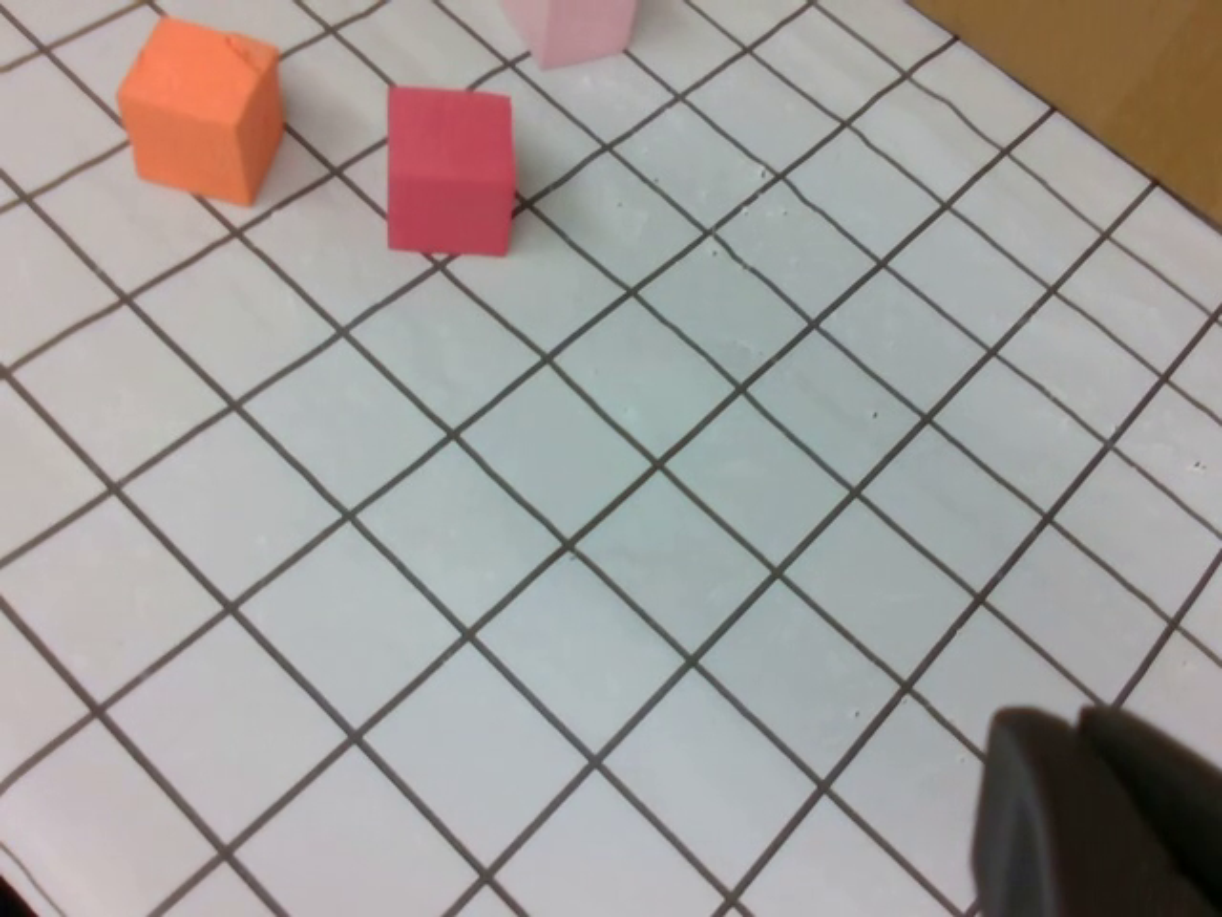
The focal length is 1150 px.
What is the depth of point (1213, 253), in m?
0.44
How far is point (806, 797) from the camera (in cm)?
31.3
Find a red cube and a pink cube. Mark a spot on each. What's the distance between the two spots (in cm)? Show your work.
Red cube: at (451, 170), depth ≈ 34.6 cm
Pink cube: at (566, 33), depth ≈ 41.2 cm
Gap in the image plane ≈ 7.3 cm
Depth gap = 41.2 − 34.6 = 6.6 cm
Straight-line distance = √(gap in the image plane² + depth gap²) = √(7.3² + 6.6²) = 9.8 cm
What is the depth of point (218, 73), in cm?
34.5
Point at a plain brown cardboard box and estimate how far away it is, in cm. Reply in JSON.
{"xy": [1131, 67], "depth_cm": 42.3}
